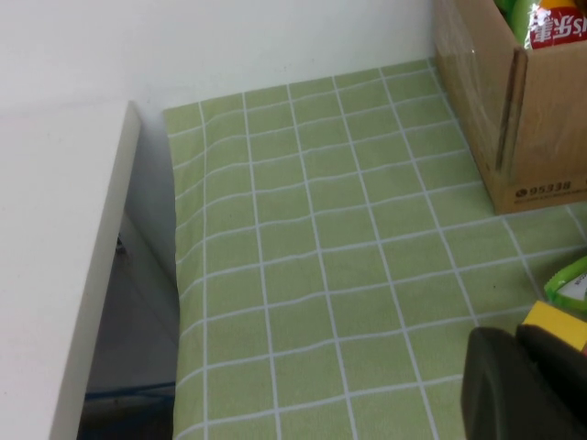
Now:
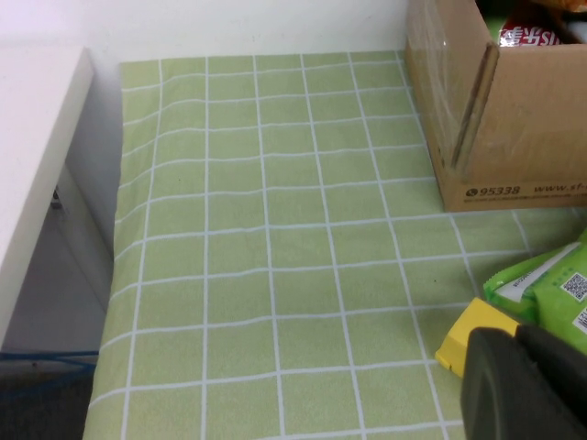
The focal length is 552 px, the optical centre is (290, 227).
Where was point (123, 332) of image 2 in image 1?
[195, 368]
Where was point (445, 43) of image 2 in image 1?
[473, 50]
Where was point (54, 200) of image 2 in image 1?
[118, 246]
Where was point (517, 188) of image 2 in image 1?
[568, 183]
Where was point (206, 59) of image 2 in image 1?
[243, 94]
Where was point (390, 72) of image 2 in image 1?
[423, 81]
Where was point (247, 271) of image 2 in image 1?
[305, 297]
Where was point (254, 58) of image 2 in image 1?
[288, 86]
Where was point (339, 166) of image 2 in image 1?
[383, 182]
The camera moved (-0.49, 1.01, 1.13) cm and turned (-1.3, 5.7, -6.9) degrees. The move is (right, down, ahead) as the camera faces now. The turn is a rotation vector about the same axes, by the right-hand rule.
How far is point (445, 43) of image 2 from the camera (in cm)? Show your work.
Same point in image 1: (473, 50)
Lens distortion: small
With the camera's turn undone = (473, 50) rotated by (1.3, -5.7, 6.9) degrees = (435, 61)
Parallax in y = 61 − 43 = 18 px
Pixels from centre = 61 − 227 = -166 px
Depth = (focal length × move down − pixels from centre × move ahead) / parallax = (552 × 1.01 − (-166) × 1.13) / 18 = (557.52 − (-187.58)) / 18 = 745.1 / 18 = 41.4 cm
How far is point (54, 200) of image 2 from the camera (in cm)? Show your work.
Same point in image 1: (118, 246)
Lens distortion: small
With the camera's turn undone = (118, 246) rotated by (1.3, -5.7, 6.9) degrees = (55, 209)
Parallax in y = 209 − 200 = 9 px, too small to triangulate
Estimated depth ≈ 64.6 cm
